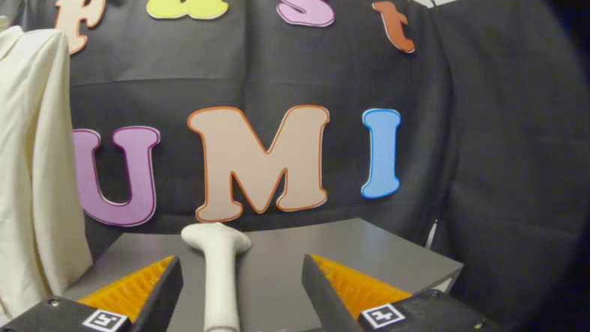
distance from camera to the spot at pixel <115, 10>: 0.396 m
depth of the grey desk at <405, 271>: 0.298 m
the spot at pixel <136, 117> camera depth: 0.462 m
